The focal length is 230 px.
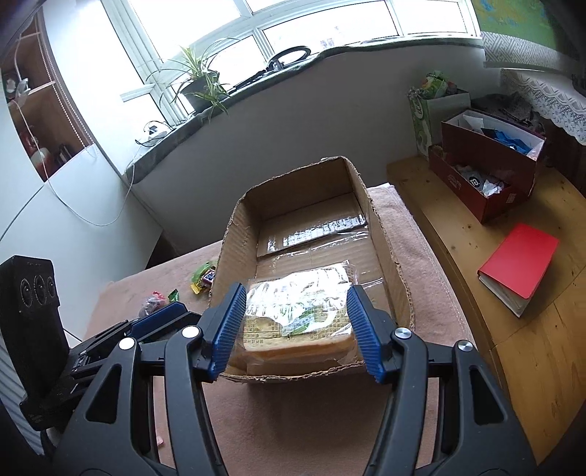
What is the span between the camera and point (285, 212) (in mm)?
356

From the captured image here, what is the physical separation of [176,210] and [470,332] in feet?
3.167

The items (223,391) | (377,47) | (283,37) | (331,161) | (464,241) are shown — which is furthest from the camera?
(283,37)

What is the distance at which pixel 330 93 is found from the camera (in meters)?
0.593

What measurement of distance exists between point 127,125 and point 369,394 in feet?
4.080

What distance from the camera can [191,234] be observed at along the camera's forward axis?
93.1cm

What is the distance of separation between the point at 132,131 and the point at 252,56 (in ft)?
2.722

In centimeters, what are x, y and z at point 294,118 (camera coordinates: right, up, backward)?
(0.0, 35.1, -64.4)

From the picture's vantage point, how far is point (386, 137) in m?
0.695

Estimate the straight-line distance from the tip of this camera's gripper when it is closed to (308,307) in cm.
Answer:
6.5

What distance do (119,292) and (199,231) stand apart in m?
0.510

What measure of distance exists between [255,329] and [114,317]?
43.5cm

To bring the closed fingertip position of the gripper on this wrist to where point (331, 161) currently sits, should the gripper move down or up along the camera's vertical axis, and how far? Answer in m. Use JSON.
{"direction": "up", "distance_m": 0.133}

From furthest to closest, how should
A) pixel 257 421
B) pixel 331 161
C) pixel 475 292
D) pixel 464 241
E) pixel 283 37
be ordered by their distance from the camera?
pixel 283 37, pixel 464 241, pixel 475 292, pixel 331 161, pixel 257 421

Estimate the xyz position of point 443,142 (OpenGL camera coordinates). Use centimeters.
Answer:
(44.0, 26.2, -52.3)

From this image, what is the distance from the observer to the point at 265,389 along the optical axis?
17.9 cm

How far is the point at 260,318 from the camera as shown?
200mm

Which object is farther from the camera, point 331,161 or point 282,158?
point 282,158

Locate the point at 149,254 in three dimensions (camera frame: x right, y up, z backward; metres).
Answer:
(-0.597, -0.094, -0.793)

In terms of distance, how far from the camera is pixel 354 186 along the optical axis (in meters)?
0.291

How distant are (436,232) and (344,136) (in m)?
0.422

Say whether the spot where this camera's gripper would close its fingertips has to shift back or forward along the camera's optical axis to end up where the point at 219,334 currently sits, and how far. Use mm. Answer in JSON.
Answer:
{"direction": "back", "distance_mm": 52}

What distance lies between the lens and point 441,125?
486mm

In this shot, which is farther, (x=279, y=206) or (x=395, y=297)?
(x=279, y=206)

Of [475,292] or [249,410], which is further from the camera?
[475,292]

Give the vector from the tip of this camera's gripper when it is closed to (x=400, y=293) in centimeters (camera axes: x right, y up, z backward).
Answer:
(7.8, -1.0, -2.3)

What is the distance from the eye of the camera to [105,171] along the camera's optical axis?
63.7 cm
